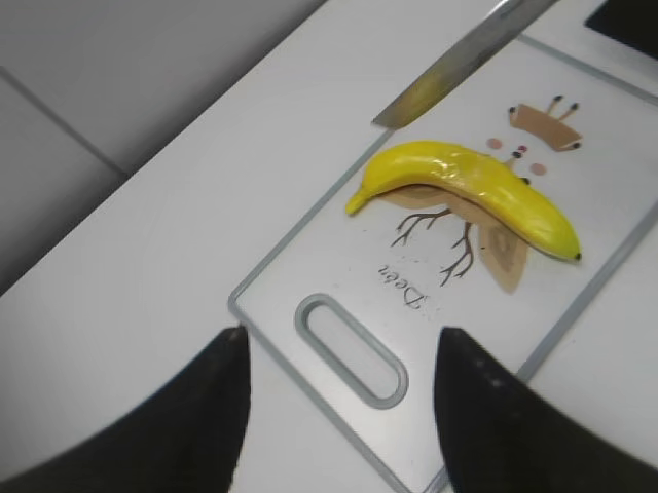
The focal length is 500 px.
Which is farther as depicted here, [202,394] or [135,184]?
[135,184]

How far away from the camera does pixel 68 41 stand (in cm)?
44.9

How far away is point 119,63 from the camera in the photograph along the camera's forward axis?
1.611 feet

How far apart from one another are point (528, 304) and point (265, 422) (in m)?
0.222

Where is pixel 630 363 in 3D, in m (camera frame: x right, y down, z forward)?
(0.207, 0.091, 0.353)

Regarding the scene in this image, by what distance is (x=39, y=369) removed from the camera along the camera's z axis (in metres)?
0.472

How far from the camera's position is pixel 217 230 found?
482 mm

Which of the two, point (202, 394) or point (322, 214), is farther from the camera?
point (322, 214)

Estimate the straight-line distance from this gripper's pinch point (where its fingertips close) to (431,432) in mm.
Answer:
274

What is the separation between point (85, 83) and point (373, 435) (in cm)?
40.7

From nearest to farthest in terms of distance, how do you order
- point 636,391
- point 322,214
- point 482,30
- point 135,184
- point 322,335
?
point 636,391, point 322,335, point 322,214, point 482,30, point 135,184

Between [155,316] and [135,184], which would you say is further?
[135,184]

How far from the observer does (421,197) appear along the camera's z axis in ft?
1.427

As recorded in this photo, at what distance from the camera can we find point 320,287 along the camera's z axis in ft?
1.398

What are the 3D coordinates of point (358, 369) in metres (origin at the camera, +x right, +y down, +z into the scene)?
(0.021, 0.107, 0.394)

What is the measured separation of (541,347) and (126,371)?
0.343 metres

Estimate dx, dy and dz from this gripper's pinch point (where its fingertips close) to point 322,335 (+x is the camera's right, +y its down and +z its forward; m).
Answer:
(-0.010, 0.052, 0.293)

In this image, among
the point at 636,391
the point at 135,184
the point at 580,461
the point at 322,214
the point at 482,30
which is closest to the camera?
the point at 580,461

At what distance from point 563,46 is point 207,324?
1.331ft

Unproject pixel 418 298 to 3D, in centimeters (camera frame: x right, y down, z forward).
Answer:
(6.9, 5.3, 40.1)

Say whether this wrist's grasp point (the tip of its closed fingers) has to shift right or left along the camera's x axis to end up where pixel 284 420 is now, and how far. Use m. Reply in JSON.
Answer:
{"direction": "left", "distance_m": 0.039}

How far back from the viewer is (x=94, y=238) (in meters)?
0.517

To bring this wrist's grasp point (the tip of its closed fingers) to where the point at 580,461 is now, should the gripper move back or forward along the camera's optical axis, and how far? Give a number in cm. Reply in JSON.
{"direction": "back", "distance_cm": 5.2}

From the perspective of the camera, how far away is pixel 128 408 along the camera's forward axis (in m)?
0.434

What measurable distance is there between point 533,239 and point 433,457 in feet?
0.564

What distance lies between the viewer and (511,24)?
48.8 centimetres

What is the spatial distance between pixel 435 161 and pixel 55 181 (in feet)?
1.266
